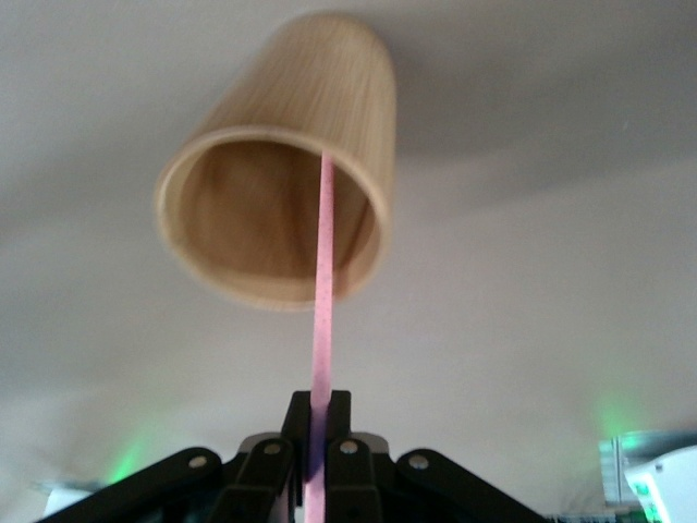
<question>Point to the tan cup, then give the depth in cm. If something is missing from the image, reply 'skip'.</question>
<answer>(316, 110), 14.6 centimeters</answer>
<question>Is the camera more than 20 centimeters away from the pink chopstick? If something is missing from the image, reply 'skip'.</question>
<answer>no</answer>
